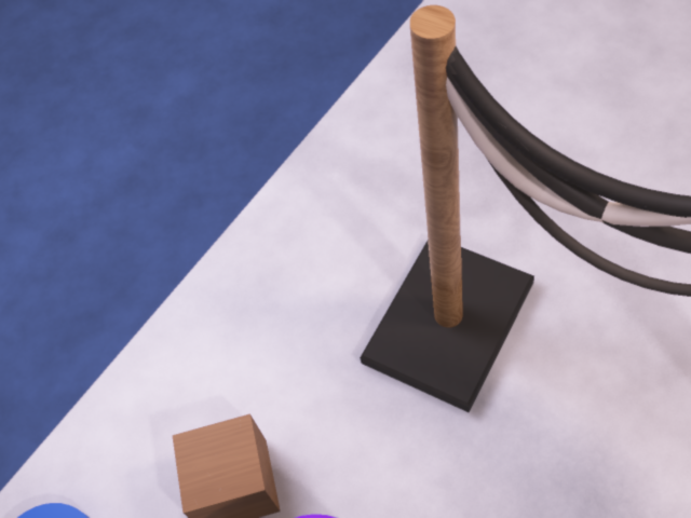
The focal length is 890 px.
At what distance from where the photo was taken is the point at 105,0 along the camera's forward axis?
179.7 centimetres

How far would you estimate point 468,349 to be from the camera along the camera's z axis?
0.638 metres

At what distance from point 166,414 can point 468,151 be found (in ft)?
1.056

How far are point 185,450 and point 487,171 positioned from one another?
1.085ft

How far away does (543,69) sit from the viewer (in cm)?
77.9

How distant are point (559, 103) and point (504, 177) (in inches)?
12.65

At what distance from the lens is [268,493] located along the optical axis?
576mm

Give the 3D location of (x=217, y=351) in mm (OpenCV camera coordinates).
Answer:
(-97, 70, 679)

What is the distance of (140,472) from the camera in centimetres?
63.8

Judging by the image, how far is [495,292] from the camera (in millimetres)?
657

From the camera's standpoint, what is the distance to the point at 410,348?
64.4 cm

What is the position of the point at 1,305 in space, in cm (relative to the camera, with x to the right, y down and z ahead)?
(-55.2, 7.6, 146.1)

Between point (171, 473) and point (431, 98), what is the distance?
1.142 ft

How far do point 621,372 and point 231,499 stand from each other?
0.285 meters

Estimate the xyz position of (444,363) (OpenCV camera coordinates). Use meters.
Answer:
(0.071, 0.074, 0.634)

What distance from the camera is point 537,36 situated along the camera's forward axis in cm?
80.0

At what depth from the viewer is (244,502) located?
576 mm

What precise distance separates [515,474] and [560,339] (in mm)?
108
